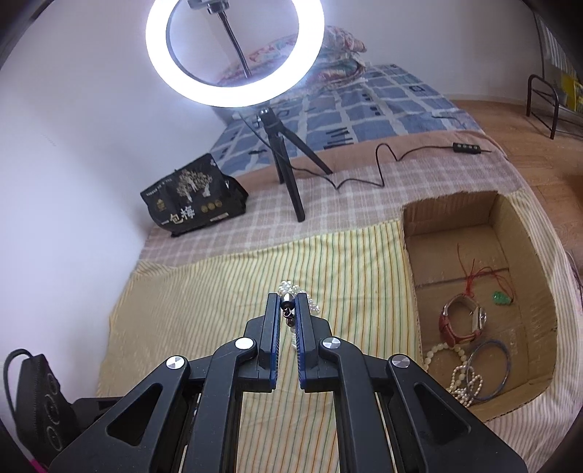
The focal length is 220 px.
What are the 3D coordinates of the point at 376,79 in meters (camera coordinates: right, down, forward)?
(0.426, -0.775, 0.801)

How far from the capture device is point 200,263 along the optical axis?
421 mm

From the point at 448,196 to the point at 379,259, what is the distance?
12.9cm

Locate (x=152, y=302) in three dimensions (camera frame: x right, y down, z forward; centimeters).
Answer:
(-29.2, 13.1, 41.3)

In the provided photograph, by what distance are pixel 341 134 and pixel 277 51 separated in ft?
1.886

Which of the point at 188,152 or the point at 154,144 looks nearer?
the point at 154,144

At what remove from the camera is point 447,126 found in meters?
0.419

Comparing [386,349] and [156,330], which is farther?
[156,330]

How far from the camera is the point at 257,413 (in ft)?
0.726

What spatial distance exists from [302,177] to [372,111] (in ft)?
1.279

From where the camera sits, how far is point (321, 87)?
0.849 m

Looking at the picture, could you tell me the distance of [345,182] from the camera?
1.338 ft

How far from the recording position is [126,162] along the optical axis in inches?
20.55

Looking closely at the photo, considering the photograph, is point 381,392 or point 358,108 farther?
point 358,108

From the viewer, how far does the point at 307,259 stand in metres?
0.336

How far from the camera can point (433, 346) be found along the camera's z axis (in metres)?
0.187

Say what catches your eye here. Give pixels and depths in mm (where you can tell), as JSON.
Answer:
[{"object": "blue bangle", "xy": [490, 369]}, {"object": "black tripod", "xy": [281, 170]}, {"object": "box", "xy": [414, 260]}, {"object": "red-strap watch", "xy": [461, 322], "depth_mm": 188}]

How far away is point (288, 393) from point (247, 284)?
0.181 m
